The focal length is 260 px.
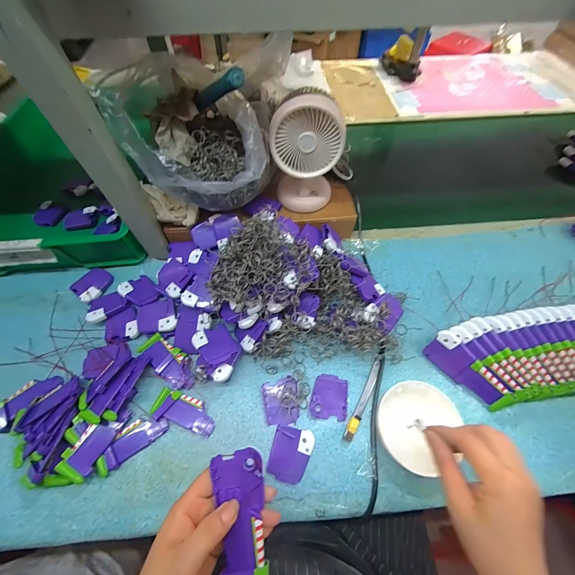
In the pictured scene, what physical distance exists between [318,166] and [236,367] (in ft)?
1.099

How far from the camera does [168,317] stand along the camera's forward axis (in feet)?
1.363

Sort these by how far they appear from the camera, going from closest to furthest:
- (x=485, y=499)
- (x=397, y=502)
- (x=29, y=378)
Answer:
(x=485, y=499)
(x=397, y=502)
(x=29, y=378)

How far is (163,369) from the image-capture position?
15.31 inches

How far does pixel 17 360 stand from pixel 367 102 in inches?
41.25

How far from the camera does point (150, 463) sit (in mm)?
345

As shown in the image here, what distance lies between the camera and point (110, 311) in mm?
438

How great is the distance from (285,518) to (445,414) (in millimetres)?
240

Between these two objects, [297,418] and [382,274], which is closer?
[297,418]

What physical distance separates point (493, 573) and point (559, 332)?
331 millimetres

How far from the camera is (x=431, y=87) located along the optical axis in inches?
33.41

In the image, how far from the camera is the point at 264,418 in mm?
370

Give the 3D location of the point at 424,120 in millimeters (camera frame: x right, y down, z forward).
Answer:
(389, -472, 749)

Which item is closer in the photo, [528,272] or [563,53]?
[528,272]

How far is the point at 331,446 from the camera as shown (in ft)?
1.156

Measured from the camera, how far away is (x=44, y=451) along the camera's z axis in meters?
0.336

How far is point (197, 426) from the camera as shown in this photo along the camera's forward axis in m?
0.364

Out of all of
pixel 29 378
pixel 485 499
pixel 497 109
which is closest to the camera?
pixel 485 499

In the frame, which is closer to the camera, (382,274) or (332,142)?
(332,142)

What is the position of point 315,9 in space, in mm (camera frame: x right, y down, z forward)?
(35, -342, 326)

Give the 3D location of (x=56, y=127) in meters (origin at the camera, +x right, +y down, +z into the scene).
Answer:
(-0.251, -0.174, 0.288)

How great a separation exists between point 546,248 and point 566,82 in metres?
0.777

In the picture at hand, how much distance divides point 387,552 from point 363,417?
0.218 metres
